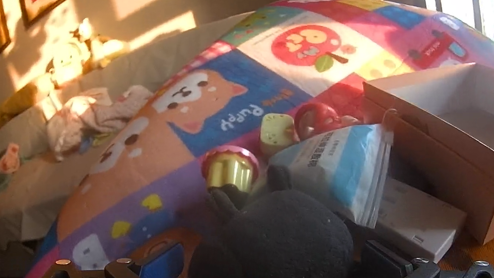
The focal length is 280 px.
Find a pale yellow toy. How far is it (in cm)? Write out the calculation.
Position in the image: (276, 133)
Endpoints: (259, 137), (294, 128)
Size in pixels = sqrt((294 - 259)^2 + (137 - 128)^2) = 36 px
Actual size: about 4.0 cm
Depth = focal length * actual size / size in pixels = 280 * 4.0 / 36 = 31.1 cm
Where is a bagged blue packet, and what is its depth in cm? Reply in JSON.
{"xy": [341, 169], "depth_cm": 18.0}
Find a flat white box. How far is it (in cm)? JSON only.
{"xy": [419, 225], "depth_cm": 16.4}
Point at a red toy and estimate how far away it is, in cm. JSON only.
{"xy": [319, 118], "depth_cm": 27.9}
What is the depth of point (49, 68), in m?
1.145
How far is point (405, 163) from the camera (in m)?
0.224
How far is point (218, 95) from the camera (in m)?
0.395
